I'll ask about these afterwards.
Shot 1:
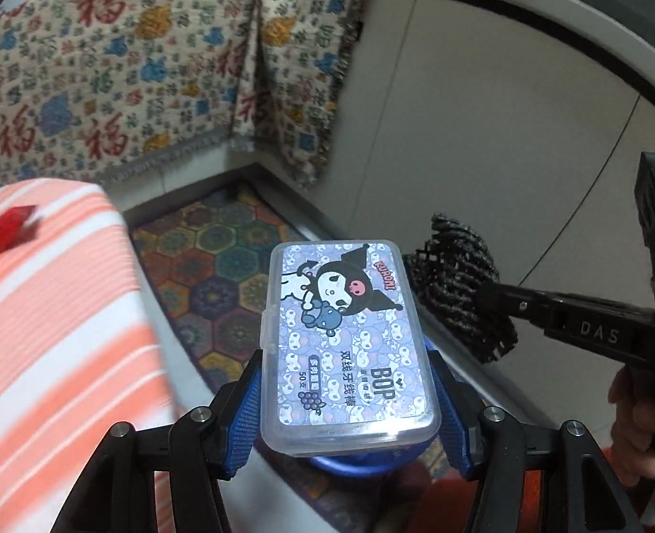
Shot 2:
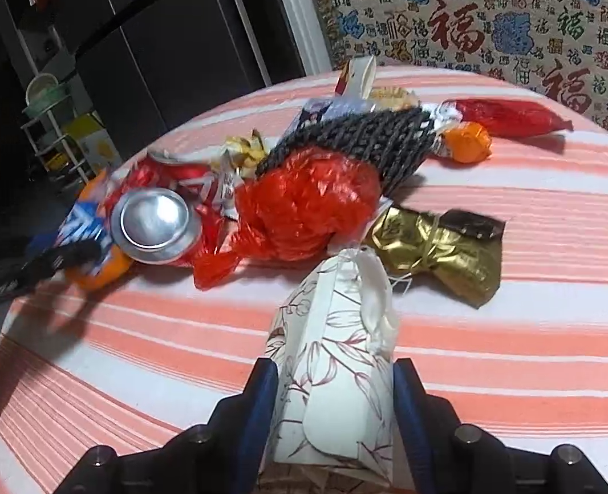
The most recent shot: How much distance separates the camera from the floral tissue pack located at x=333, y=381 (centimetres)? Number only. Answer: 8.9
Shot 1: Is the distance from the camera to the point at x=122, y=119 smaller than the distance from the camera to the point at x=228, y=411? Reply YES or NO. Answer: NO.
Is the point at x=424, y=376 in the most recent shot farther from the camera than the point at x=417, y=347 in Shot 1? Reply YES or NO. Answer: YES.
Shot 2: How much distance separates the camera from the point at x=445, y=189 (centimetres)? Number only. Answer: 23.1
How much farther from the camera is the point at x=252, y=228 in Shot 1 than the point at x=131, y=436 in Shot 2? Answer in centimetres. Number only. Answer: 75.6
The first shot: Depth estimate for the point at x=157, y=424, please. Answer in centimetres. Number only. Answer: 11.7
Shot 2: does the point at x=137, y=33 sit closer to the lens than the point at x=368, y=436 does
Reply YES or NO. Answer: NO.
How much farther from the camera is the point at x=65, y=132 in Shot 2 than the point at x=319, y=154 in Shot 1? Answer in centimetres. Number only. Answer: 86.3
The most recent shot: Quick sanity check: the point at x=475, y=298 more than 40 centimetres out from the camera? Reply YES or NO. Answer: NO.
